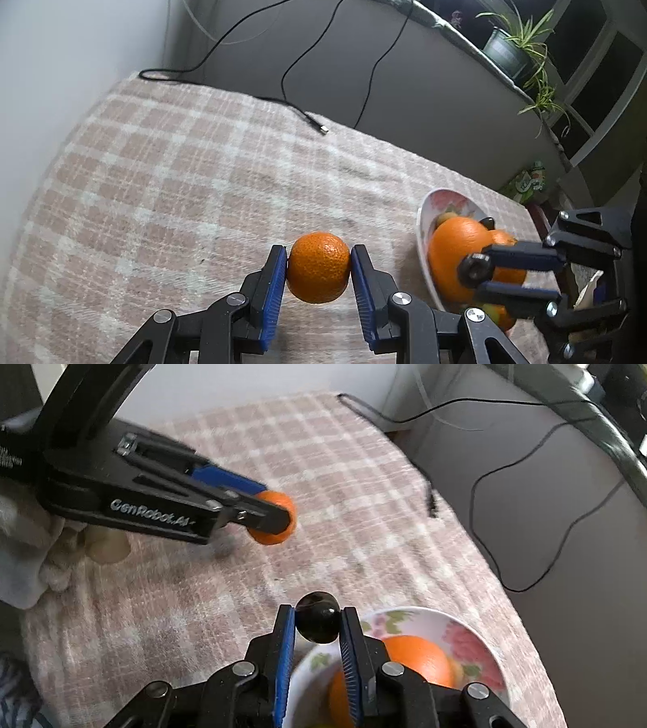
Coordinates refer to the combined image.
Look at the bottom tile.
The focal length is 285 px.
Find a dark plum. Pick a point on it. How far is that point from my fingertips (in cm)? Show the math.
Where the fingertips would meet: pixel (315, 621), depth ≈ 12.9 cm
Dark plum: pixel (316, 623), depth ≈ 12.0 cm
Forward = object depth − fingertip depth = 12.0 − 12.9 = -0.9 cm
Right of the fingertips ≈ 0.0 cm
Down from the fingertips ≈ -0.2 cm
Total distance = √(forward² + right² + down²) = √((-0.9)² + 0.0² + (-0.2)²) = 0.9 cm
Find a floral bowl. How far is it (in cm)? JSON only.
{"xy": [472, 635], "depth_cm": 18.1}
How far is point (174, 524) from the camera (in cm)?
10.6
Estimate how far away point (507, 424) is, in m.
0.380
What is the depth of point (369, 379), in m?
0.422
